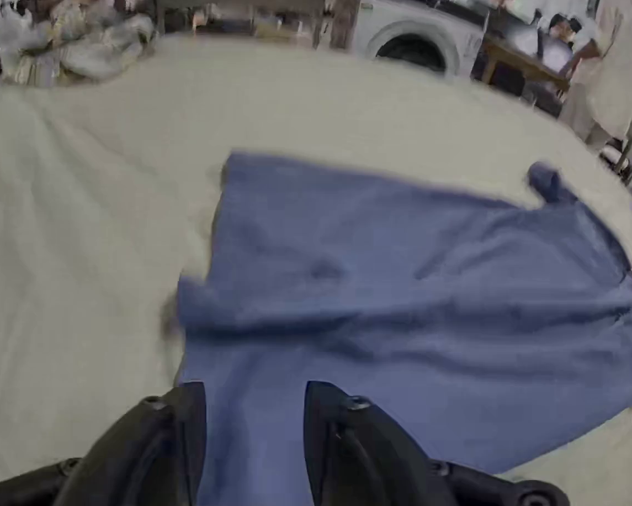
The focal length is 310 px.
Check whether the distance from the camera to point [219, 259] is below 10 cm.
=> nope
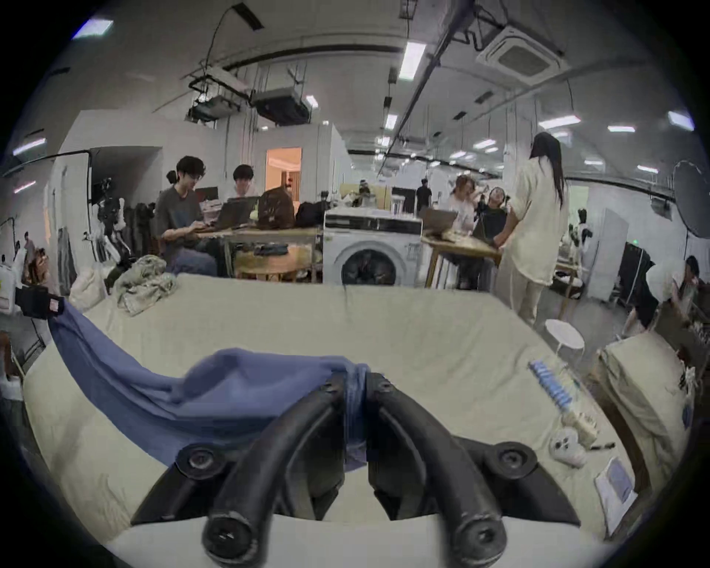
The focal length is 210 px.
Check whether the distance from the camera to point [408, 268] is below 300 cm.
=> yep
